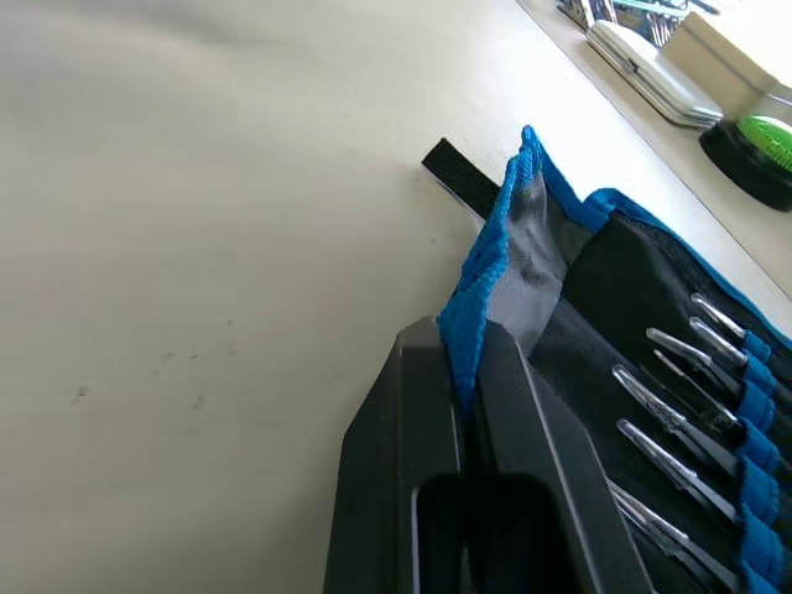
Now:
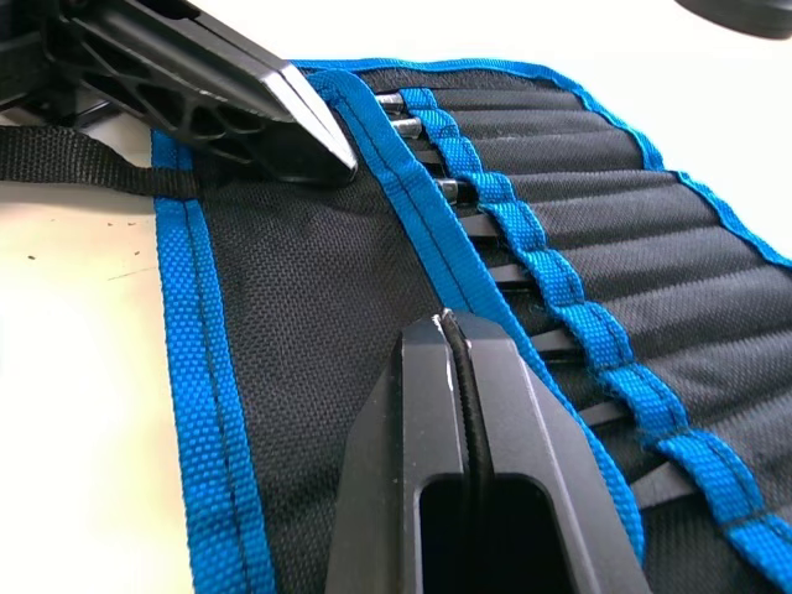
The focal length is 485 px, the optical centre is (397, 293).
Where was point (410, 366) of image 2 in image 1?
moved
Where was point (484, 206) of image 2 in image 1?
hidden
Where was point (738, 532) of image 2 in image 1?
out of view
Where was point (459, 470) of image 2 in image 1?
on the gripper
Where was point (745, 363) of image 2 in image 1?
out of view
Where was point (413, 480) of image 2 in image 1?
on the gripper
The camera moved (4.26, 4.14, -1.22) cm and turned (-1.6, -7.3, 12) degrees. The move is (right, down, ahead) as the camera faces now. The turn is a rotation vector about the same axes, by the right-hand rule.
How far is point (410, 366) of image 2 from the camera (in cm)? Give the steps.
In image 1: it moved, so can't triangulate
Depth ≈ 7.3 cm
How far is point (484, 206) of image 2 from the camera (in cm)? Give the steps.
In image 1: hidden, so can't triangulate
Depth ≈ 13.4 cm
